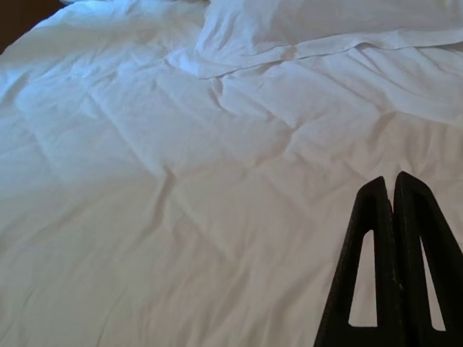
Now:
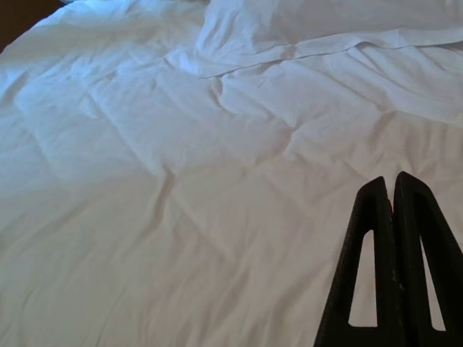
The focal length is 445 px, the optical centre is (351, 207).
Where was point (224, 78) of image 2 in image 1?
[224, 78]
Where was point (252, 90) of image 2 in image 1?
[252, 91]
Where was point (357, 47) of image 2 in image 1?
[357, 48]
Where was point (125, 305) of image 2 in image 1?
[126, 305]
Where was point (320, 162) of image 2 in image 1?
[319, 163]
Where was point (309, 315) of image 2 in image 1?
[309, 315]
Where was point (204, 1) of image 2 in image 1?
[205, 2]
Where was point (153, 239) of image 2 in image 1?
[154, 239]
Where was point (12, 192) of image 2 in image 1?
[13, 192]
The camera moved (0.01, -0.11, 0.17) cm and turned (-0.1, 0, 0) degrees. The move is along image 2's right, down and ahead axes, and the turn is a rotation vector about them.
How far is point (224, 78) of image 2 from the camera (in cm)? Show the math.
In image 1: (224, 78)
Lens distortion: small
With the camera's turn undone = (224, 78) rotated by (0.1, 0, 0) degrees = (224, 77)
Shift in y = 77 - 78 = -1 px, too small to triangulate
Estimated depth: about 81.5 cm
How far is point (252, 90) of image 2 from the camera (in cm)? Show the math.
In image 1: (252, 91)
Lens distortion: small
With the camera's turn undone = (252, 91) rotated by (0.1, 0, 0) degrees = (252, 90)
Shift in x = 252 - 252 = 0 px, too small to triangulate
Estimated depth: about 77.9 cm
